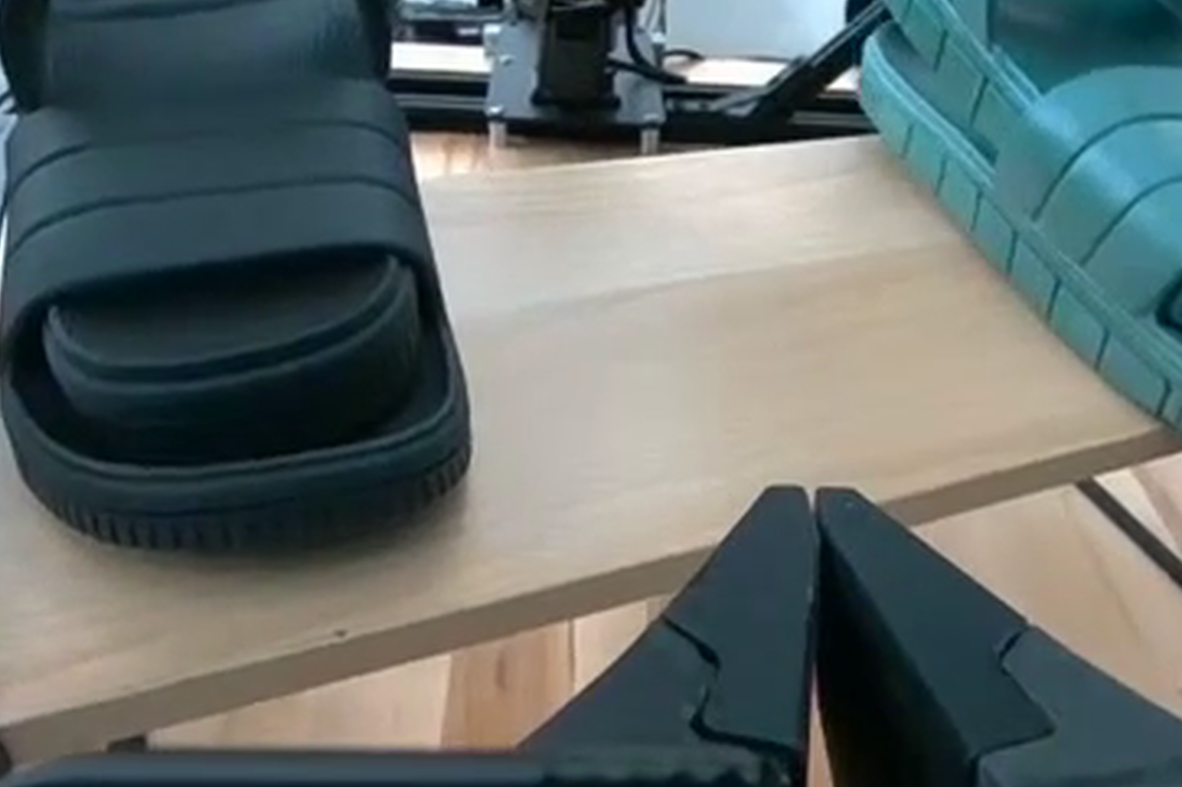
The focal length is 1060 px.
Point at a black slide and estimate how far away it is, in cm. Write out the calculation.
Location: (236, 413)
Opposite edges: (8, 239), (418, 207)
Apparent span = √((418 − 8)² + (239 − 207)²) = 411 px
Physical span ≈ 8.5 cm
Depth = focal length × physical span ÷ apparent span = 1060 × 8.5 ÷ 411 = 21.9 cm
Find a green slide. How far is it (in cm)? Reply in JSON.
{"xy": [1128, 174], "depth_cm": 29.4}
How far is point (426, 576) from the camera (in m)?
0.214
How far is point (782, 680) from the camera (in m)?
0.066
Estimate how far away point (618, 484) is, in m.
0.240
